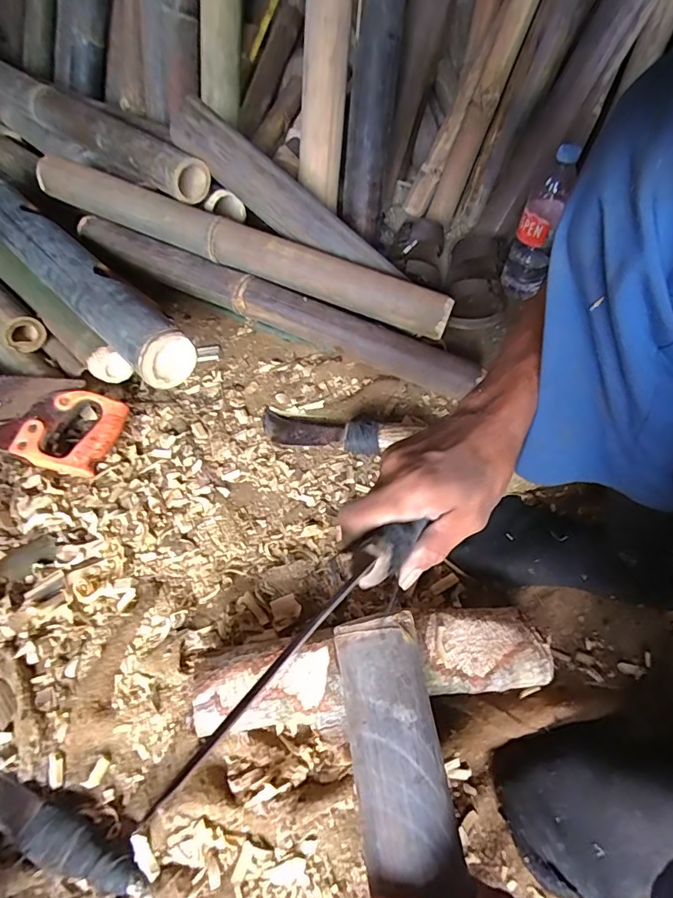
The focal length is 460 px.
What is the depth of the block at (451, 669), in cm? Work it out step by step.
Endpoints: (192, 714), (549, 646)
Physical size ≈ 34.8 cm
Apparent size = √((549 - 192)² + (714 - 646)²) = 363 px
Depth = focal length · physical size / apparent size = 460 · 34.8 / 363 = 44.1 cm
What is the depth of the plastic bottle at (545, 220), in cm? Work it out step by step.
Endpoints: (567, 142), (516, 298)
Physical size ≈ 26.9 cm
Apparent size = √((567 - 516)² + (298 - 142)²) = 164 px
Depth = focal length · physical size / apparent size = 460 · 26.9 / 164 = 75.5 cm
